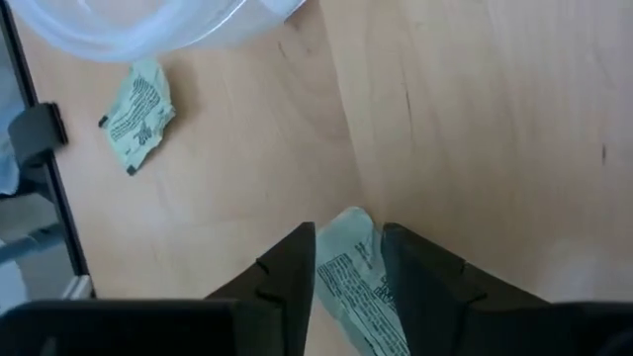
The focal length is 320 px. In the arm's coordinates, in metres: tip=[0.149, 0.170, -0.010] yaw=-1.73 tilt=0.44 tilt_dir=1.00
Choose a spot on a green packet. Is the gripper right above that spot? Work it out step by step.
Green packet: pixel (353, 269)
Where the gripper would land: (349, 234)
Error right in the image ≈ 0.003 m
Error up in the image ≈ -0.009 m
Image right, in the arm's axes = (cos(yaw), sin(yaw)) = (cos(-1.73), sin(-1.73)) = (-0.159, -0.987)
Image up, in the arm's axes = (-sin(yaw), cos(yaw)) = (0.987, -0.159)
Move = error right * image right + error up * image up = 0.003 * (-0.159, -0.987) + (-0.009) * (0.987, -0.159) = (-0.009, -0.002) m
New position = tip + move = (0.149, 0.170) + (-0.009, -0.002) = (0.140, 0.168) m
Distance to move = sqrt((-0.009)^2 + (-0.002)^2) = 0.009 m
Lined up (within 0.02 m)? 0.009 < 0.02, so yes
